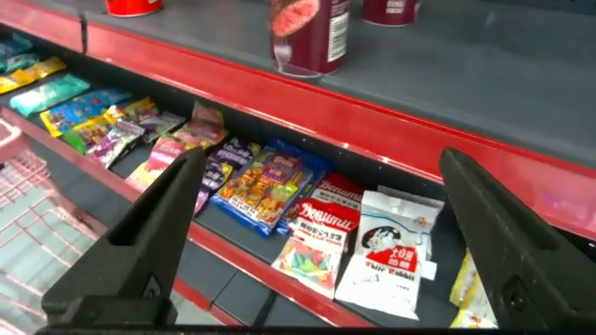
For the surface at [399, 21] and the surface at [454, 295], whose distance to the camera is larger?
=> The surface at [454, 295].
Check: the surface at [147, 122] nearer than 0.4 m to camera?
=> No.
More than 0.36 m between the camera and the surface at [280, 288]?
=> Yes.
